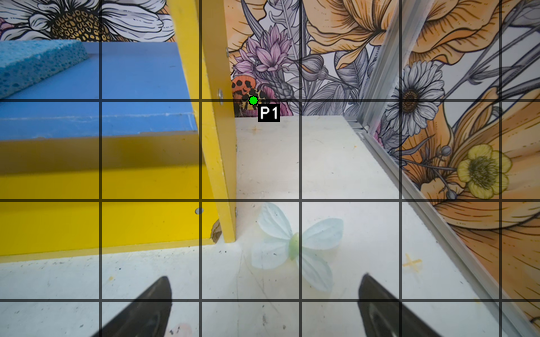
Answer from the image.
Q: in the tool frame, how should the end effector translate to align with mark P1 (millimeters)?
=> 20 to the left and 43 up
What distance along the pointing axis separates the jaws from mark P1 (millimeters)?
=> 391
